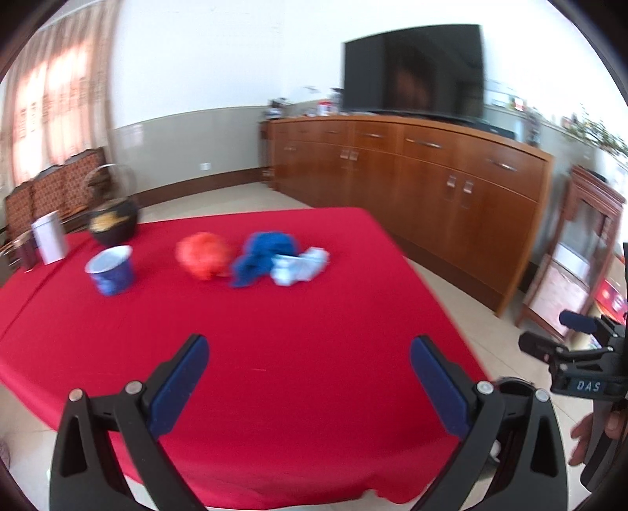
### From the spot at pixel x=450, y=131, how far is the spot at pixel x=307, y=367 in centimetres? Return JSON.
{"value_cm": 114}

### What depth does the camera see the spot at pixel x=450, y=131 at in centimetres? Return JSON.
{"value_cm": 81}

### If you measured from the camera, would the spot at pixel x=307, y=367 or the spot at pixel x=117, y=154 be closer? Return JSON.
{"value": "spot at pixel x=307, y=367"}

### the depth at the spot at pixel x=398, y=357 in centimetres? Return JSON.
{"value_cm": 21}

